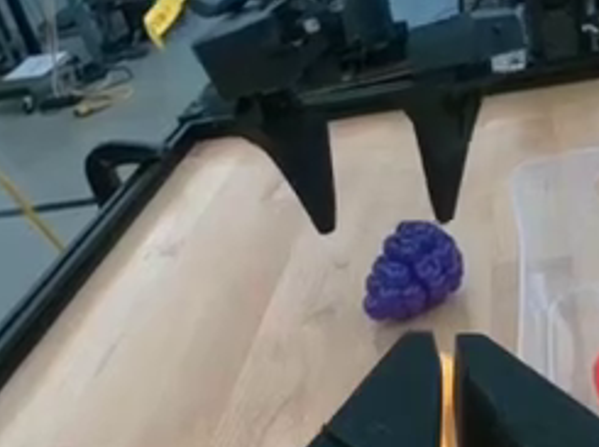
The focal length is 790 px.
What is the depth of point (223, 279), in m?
0.54
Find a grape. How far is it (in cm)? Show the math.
Position in the image: (411, 269)
Opposite edges: (372, 271), (463, 271)
Apparent size = 463 - 372 = 91 px
Physical size ≈ 5.1 cm
Distance = focal length × physical size / apparent size = 790 × 5.1 / 91 = 44.3 cm
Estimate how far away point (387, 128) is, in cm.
70.7
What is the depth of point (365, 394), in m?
0.09
